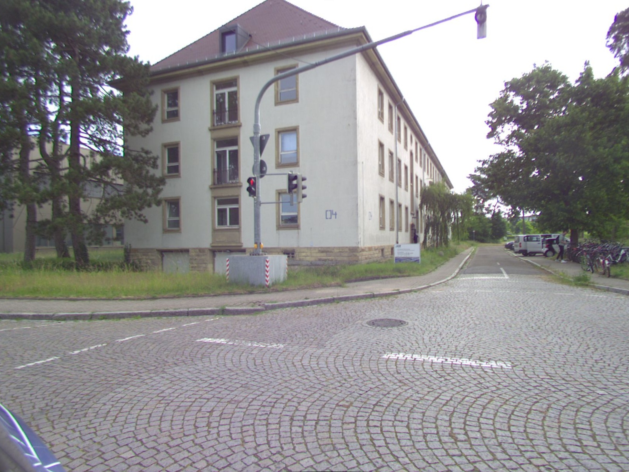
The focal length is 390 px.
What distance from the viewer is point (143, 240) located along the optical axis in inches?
1045

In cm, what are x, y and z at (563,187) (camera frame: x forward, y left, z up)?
(2519, -1641, 310)

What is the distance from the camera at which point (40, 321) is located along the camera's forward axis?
879 centimetres

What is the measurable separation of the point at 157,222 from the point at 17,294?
15291mm

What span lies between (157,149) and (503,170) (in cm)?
2298

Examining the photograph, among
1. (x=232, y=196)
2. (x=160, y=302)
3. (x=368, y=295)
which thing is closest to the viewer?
(x=160, y=302)

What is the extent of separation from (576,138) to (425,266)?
12284 mm

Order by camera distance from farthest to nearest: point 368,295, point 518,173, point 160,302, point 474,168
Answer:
point 474,168
point 518,173
point 368,295
point 160,302

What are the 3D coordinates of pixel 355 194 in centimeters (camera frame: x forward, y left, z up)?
(2071, -216, 211)

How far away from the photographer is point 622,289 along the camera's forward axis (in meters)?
10.7

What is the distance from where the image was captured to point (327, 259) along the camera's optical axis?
21.2m

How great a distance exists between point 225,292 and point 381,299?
171 inches

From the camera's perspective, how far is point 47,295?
1094cm

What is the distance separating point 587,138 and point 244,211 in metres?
20.1

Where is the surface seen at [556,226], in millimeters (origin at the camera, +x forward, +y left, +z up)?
(24959, -15790, 619)

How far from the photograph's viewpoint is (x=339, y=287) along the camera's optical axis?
40.7 ft

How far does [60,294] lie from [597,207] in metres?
29.4

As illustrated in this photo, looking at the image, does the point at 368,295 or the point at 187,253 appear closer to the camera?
the point at 368,295

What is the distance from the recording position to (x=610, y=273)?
14297 mm

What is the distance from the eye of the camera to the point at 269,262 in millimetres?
11757

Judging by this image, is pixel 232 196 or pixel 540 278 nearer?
pixel 540 278

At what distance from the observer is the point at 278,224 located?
22.6 meters

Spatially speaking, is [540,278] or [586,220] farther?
[586,220]
